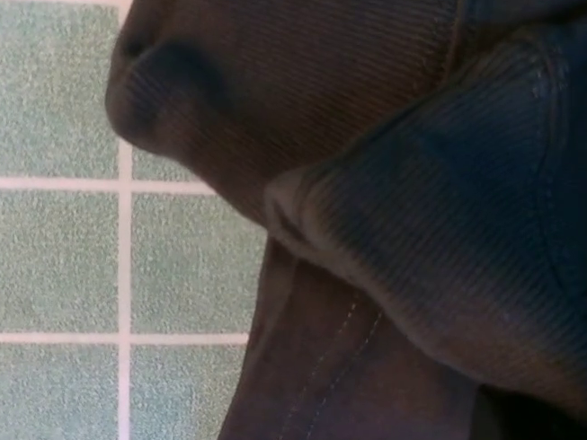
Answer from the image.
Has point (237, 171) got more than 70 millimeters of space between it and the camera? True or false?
true

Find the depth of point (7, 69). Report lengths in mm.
159

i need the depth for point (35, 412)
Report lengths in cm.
19.6

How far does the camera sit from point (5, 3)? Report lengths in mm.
154

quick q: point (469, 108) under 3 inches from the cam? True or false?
false

